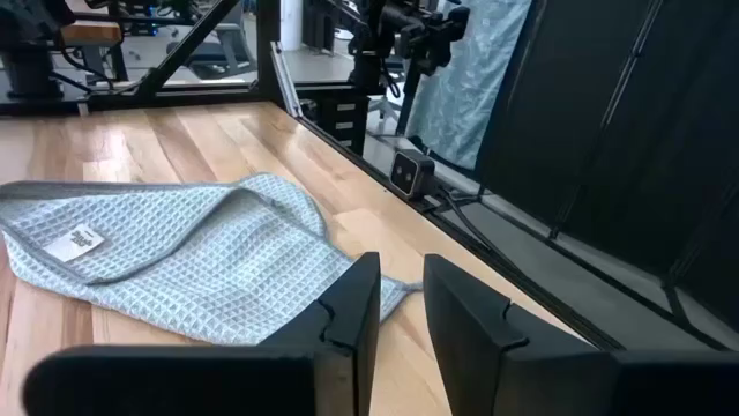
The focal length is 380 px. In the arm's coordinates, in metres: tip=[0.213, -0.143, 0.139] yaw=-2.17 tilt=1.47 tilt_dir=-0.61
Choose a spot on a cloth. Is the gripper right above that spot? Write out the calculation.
Cloth: at (216, 259)
Going straight down, the gripper lands: below the picture
Error right in the picture ≈ -0.131 m
Error up in the picture ≈ 0.182 m
Picture right, in the arm's axes = (cos(yaw), sin(yaw)) = (cos(-2.17), sin(-2.17)) = (-0.564, -0.826)
Picture up, in the arm's axes = (-sin(yaw), cos(yaw)) = (0.826, -0.564)
Move = error right * picture right + error up * picture up = -0.131 * (-0.564, -0.826) + 0.182 * (0.826, -0.564) = (0.224, 0.006) m
Goal = tip + move = (0.213, -0.143) + (0.224, 0.006) = (0.437, -0.137) m
Length of the move = sqrt(0.224^2 + 0.006^2) = 0.224 m
Lined up (within 0.02 m)? 0.224 >= 0.02, so no
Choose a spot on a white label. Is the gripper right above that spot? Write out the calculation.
White label: at (81, 240)
Going straight down, the gripper lands: below the picture
Error right in the picture ≈ -0.242 m
Error up in the picture ≈ 0.176 m
Picture right, in the arm's axes = (cos(yaw), sin(yaw)) = (cos(-2.17), sin(-2.17)) = (-0.564, -0.826)
Picture up, in the arm's axes = (-sin(yaw), cos(yaw)) = (0.826, -0.564)
Move = error right * picture right + error up * picture up = -0.242 * (-0.564, -0.826) + 0.176 * (0.826, -0.564) = (0.282, 0.101) m
Goal = tip + move = (0.213, -0.143) + (0.282, 0.101) = (0.495, -0.042) m
Length of the move = sqrt(0.282^2 + 0.101^2) = 0.300 m
Lined up (within 0.02 m)? 0.300 >= 0.02, so no
